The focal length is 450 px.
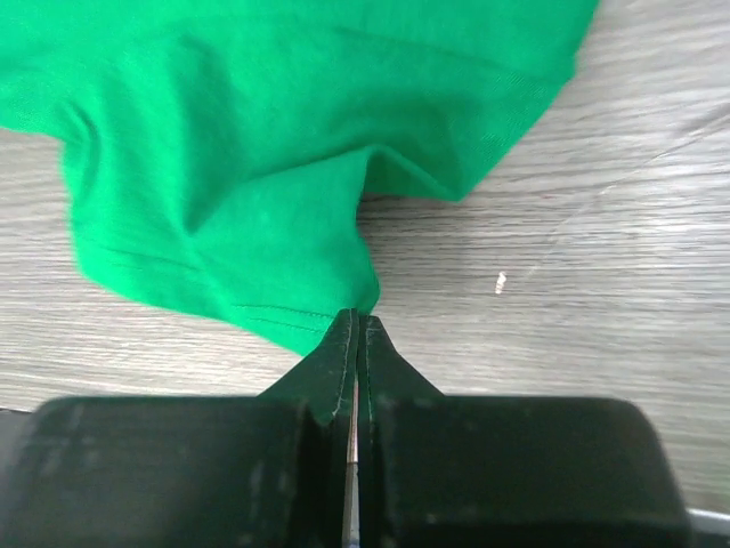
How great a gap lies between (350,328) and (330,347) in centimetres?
1.7

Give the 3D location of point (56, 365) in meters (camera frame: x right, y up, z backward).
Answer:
(-0.183, -0.054, -0.260)

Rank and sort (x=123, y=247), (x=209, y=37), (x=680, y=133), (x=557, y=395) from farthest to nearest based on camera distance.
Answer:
(x=123, y=247), (x=557, y=395), (x=209, y=37), (x=680, y=133)

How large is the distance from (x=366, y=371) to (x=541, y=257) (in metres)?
0.09

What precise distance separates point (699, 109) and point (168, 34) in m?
0.17

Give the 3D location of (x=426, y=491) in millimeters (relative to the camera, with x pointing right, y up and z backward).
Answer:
(4, -15, -30)

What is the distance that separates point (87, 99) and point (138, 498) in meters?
0.19

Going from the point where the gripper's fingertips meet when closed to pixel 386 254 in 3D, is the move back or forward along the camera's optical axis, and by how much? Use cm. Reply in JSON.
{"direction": "forward", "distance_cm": 2.0}

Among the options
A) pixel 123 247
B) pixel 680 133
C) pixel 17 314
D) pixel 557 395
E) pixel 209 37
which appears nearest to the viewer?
pixel 680 133

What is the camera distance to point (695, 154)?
0.13 m

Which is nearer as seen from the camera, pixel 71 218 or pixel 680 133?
pixel 680 133

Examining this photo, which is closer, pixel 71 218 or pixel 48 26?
pixel 48 26

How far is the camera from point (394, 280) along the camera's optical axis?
0.17 meters

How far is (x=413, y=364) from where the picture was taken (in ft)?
0.60

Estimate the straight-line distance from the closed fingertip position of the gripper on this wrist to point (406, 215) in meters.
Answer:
0.04

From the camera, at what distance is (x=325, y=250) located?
15.8 centimetres

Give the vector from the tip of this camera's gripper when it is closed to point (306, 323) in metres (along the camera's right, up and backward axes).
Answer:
(-0.022, -0.002, -0.031)

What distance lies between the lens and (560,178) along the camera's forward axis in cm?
14.1

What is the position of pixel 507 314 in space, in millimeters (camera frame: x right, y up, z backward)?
(51, -15, -164)

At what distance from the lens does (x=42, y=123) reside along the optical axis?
0.18 metres

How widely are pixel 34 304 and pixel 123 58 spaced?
155 millimetres

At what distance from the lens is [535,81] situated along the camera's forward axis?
130 mm

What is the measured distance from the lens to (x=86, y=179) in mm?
188

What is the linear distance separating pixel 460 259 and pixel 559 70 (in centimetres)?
6.7

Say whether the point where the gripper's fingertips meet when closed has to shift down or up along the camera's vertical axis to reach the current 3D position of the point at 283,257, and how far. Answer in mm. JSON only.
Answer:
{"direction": "up", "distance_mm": 24}

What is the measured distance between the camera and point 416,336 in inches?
7.04

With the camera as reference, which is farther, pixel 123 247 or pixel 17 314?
pixel 17 314
